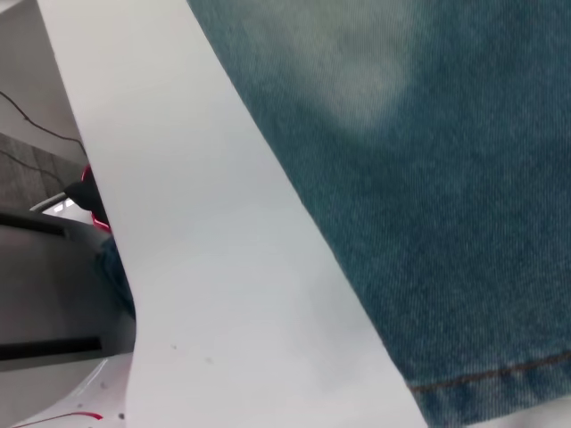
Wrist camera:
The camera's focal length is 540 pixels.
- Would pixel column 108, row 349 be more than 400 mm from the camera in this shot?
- yes
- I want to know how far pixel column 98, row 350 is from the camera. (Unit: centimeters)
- roughly 79.2 cm
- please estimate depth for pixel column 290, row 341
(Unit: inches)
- roughly 10.2 in
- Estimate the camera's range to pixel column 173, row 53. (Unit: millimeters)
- roughly 297 mm
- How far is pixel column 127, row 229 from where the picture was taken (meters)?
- roughly 0.289 m
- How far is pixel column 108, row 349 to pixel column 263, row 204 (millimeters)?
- roughly 625 mm
